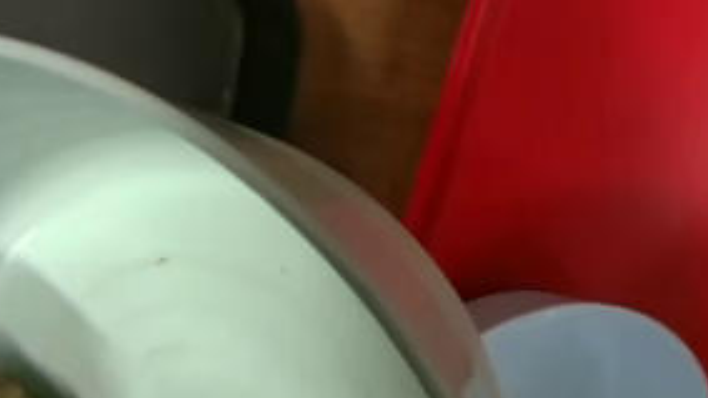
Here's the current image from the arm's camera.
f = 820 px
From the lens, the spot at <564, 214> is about 0.274 meters away.
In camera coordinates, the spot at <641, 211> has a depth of 0.280 meters.
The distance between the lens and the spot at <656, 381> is 0.253 meters.
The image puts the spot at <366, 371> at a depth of 0.109 meters.
